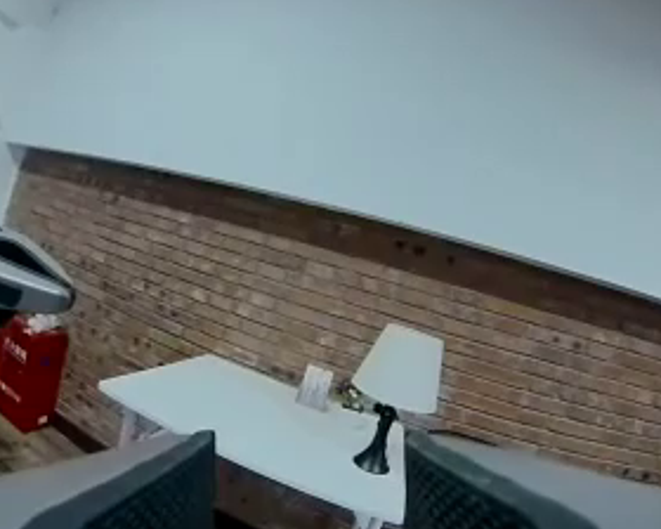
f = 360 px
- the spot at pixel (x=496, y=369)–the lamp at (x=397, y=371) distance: 0.6 metres
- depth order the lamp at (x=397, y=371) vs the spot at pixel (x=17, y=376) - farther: the spot at pixel (x=17, y=376)
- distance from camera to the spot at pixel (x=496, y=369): 1.2 metres
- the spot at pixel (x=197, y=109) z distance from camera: 1.4 metres
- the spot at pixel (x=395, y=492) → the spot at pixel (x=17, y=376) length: 1.8 metres
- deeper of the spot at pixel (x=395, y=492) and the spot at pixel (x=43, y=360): the spot at pixel (x=43, y=360)
